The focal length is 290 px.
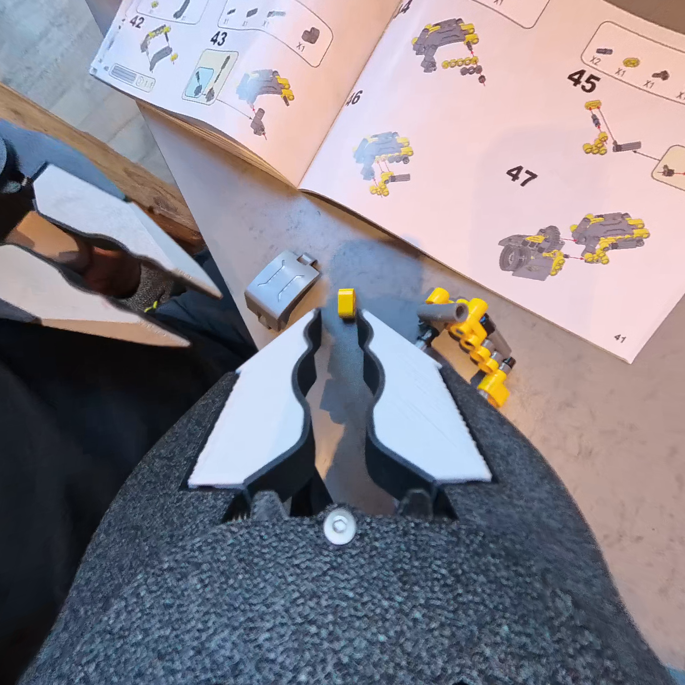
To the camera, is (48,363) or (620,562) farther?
(48,363)

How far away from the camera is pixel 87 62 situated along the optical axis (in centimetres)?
112.9

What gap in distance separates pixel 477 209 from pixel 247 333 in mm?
234

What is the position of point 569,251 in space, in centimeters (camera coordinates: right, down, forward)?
(10.2, -4.1, 13.0)

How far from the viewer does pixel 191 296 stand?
0.324m

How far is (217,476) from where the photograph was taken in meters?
0.064

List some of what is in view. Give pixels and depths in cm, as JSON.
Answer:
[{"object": "open instruction booklet", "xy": [482, 148], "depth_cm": 13.4}]

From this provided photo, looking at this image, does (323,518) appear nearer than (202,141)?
Yes

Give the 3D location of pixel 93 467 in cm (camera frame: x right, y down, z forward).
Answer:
(-12.9, 6.5, 14.9)

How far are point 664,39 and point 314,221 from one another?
0.168 metres

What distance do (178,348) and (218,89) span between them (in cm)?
16.8

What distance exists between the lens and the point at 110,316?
13.9 cm

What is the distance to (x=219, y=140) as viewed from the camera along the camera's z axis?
16.5cm

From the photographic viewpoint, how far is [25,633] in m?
0.116

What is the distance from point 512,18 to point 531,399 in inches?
6.69

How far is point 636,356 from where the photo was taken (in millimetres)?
124

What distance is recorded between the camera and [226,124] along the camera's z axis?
0.143m

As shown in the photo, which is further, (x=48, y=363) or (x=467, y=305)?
(x=48, y=363)
